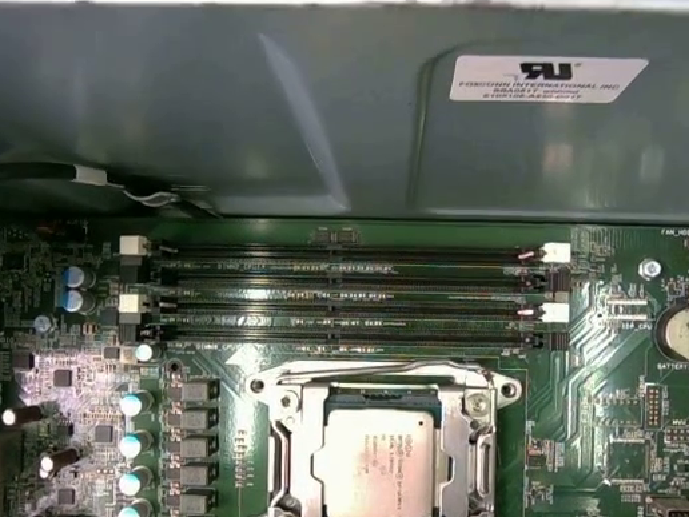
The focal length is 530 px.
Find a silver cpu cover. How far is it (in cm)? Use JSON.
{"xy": [377, 466], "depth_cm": 19.0}
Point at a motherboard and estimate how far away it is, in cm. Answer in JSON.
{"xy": [220, 410], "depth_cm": 19.9}
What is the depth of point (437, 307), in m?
0.195
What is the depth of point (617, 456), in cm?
19.8
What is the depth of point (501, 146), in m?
0.123
